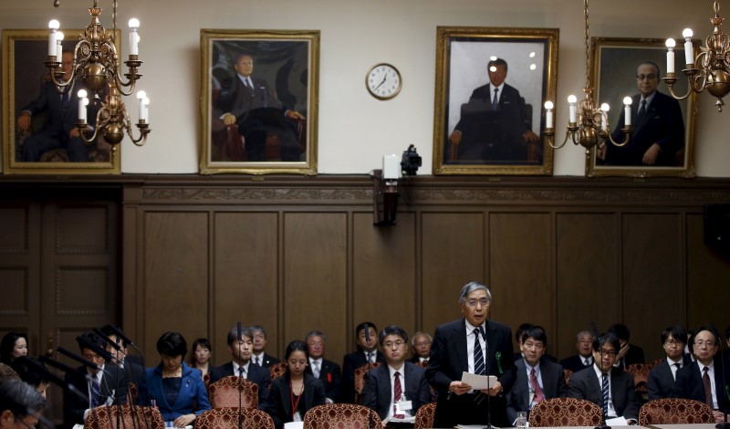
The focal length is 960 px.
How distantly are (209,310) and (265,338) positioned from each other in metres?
0.76

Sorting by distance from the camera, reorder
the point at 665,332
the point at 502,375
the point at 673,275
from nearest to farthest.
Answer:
the point at 502,375
the point at 665,332
the point at 673,275

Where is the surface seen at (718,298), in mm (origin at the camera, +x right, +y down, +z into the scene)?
(4153, 981, 11305)

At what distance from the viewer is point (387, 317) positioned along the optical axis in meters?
10.9

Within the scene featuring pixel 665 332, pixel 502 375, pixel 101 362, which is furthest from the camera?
pixel 665 332

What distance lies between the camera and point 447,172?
36.1 ft

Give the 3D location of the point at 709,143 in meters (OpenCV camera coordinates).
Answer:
(4.06, -0.83, 11.35)

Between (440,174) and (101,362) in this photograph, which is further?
(440,174)

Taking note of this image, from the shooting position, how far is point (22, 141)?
1052 cm

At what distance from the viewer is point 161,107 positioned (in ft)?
35.3

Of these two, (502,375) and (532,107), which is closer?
(502,375)

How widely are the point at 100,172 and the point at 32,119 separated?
36.7 inches

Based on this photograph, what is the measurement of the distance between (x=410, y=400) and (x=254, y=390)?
1340 millimetres

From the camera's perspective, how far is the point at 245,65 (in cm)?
1058

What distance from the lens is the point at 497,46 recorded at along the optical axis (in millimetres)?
10789

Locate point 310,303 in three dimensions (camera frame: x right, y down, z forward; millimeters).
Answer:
(-613, 1004, 10867)

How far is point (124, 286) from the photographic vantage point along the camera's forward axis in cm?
1058

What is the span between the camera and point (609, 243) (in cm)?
1124

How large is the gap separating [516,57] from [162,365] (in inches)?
212

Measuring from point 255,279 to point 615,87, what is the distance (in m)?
4.65

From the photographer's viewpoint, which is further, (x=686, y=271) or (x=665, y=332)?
(x=686, y=271)

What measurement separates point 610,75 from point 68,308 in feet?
22.0

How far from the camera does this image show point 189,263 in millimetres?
10750
